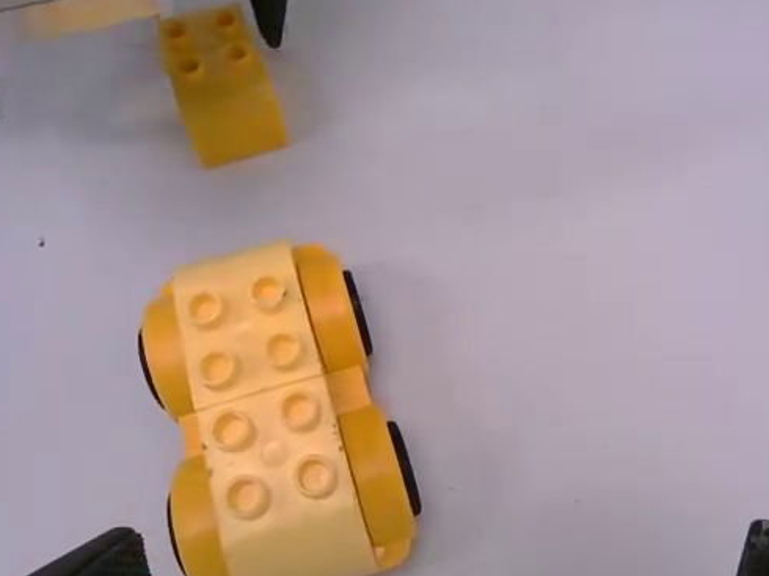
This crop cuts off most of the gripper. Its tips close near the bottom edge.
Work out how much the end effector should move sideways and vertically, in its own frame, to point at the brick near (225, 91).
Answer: left by 7.3cm / up by 5.6cm
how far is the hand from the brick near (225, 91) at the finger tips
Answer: 17.5cm
